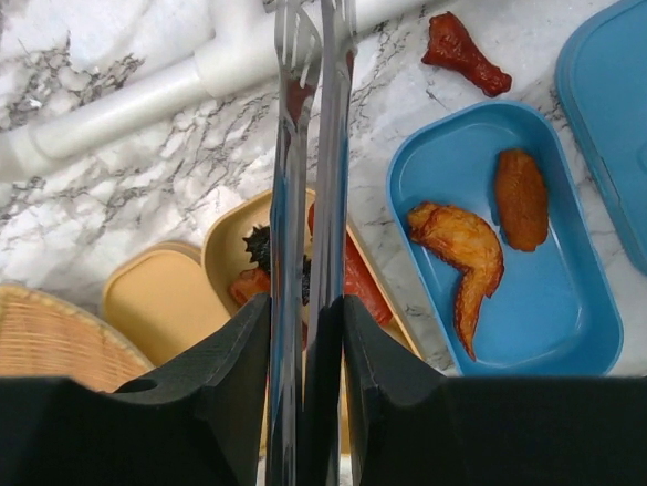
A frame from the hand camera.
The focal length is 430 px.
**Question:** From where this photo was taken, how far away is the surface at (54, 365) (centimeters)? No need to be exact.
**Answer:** 35 centimeters

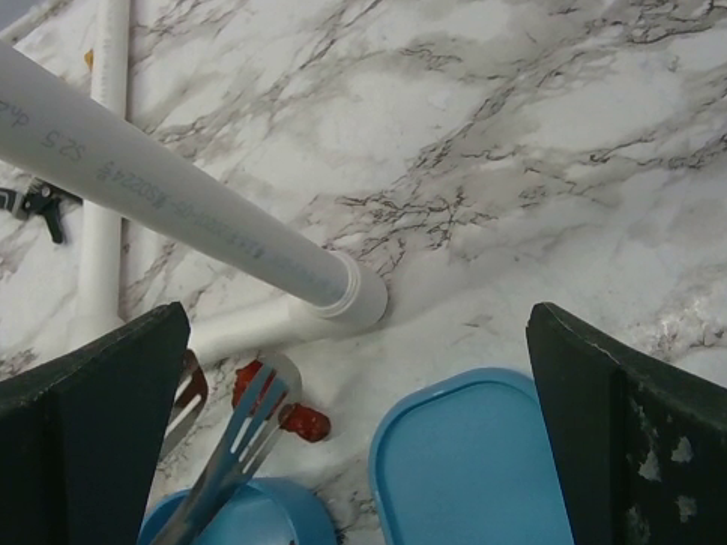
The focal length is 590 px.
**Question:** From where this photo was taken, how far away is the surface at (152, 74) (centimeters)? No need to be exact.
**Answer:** 46 centimeters

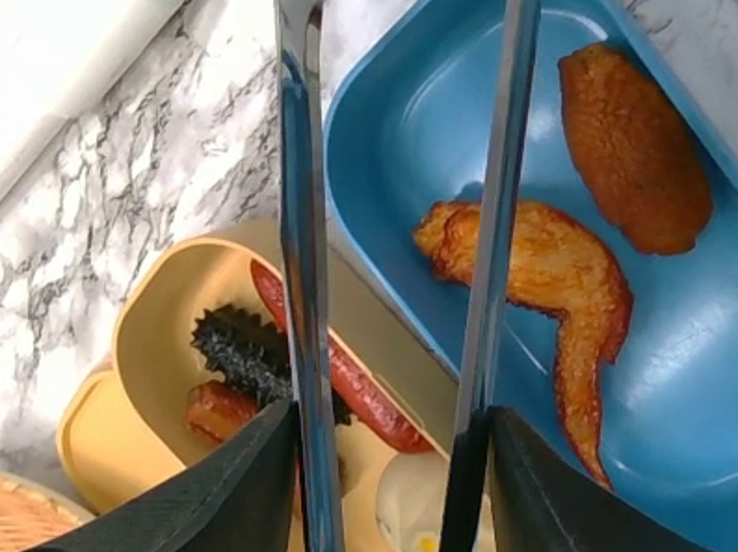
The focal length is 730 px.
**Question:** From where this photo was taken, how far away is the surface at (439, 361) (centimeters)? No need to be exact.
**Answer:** 27 centimeters

